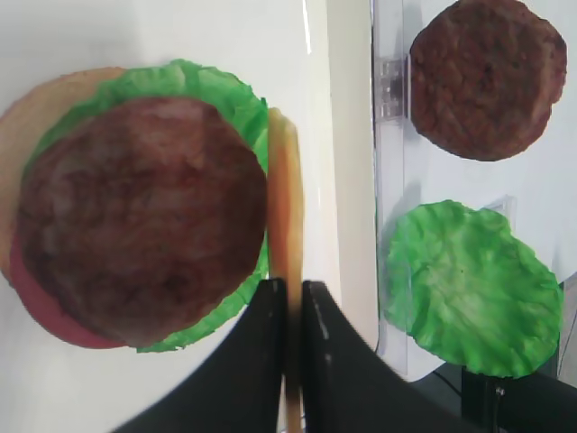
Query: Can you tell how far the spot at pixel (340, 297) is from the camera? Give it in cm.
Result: 29.0
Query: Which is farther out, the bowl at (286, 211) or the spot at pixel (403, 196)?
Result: can't see any bowl
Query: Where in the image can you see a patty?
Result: (140, 222)
